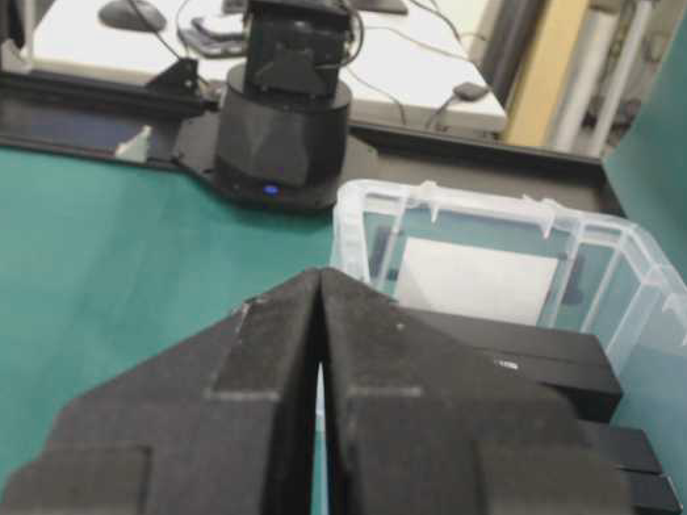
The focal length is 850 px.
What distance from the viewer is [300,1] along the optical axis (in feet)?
2.368

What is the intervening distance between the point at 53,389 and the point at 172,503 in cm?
48.2

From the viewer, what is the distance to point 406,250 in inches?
19.88

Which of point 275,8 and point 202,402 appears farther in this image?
point 275,8

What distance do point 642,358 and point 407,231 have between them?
147mm

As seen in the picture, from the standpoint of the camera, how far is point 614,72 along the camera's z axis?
231.9 cm

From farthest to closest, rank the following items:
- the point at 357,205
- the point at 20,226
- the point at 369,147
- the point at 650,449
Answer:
the point at 369,147
the point at 20,226
the point at 357,205
the point at 650,449

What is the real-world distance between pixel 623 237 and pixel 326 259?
28.1cm

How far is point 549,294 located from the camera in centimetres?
52.5

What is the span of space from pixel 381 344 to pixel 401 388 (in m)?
0.015

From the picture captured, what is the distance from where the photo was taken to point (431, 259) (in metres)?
0.509

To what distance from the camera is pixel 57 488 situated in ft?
0.254

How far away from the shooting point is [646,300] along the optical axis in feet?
1.548

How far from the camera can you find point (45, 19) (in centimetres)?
113.5

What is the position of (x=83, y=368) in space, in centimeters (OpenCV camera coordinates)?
(-16.8, 7.2, 54.8)

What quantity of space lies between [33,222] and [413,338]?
2.066 ft

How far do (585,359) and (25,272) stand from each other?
0.401 meters

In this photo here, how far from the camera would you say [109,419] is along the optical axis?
0.283 ft

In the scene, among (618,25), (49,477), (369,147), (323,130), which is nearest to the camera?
(49,477)

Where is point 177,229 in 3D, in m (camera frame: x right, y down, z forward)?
(-0.140, -0.024, 0.718)

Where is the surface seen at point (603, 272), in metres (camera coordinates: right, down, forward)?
(0.155, 0.009, 0.513)

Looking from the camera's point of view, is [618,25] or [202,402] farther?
[618,25]
